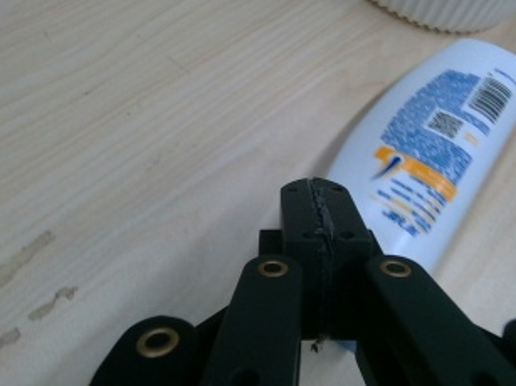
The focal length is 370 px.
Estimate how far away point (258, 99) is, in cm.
20.2
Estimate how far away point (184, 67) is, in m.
0.21
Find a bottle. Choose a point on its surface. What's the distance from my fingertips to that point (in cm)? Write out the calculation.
Where the fingertips would meet: at (310, 209), depth ≈ 11.4 cm
Bottle: at (419, 153), depth ≈ 15.0 cm
Ahead = object depth - fingertip depth = 15.0 - 11.4 = 3.6 cm
Right of the fingertips ≈ 4.8 cm
Down from the fingertips ≈ -2.0 cm
Distance = sqrt(ahead^2 + right^2 + down^2) = sqrt(3.6^2 + 4.8^2 + (-2.0)^2) = 6.3 cm
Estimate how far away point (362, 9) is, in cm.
24.7
